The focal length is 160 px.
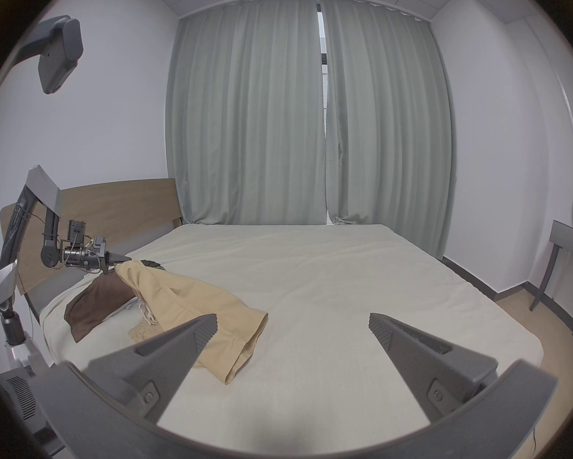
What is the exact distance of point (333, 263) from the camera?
747mm

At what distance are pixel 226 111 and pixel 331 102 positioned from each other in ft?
2.957

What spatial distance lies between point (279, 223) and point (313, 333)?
46.90 inches

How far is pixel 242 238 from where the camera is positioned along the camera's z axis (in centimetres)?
112.2

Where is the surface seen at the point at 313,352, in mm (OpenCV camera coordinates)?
(60, 284, 321)

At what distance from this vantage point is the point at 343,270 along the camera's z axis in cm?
68.5

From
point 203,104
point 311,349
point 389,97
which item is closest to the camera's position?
point 311,349

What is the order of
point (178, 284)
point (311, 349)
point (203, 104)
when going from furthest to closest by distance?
point (203, 104)
point (178, 284)
point (311, 349)

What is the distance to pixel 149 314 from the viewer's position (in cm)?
40.7

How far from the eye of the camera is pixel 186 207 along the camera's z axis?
1504 millimetres

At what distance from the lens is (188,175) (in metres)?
1.420

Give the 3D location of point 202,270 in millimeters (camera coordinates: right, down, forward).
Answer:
(-395, 187, 710)

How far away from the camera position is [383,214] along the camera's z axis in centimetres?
138.7

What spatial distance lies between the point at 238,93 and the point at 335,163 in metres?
1.060

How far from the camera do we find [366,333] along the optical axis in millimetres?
352

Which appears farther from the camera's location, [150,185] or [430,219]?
[430,219]

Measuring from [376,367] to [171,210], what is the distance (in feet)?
5.818

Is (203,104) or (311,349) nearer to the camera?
(311,349)

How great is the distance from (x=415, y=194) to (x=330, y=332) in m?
1.506

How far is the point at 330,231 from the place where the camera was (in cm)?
123.3

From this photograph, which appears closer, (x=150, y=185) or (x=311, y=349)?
(x=311, y=349)

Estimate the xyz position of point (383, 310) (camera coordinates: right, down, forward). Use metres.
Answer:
(0.295, 0.247, 0.421)

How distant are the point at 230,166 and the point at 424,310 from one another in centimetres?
158.2
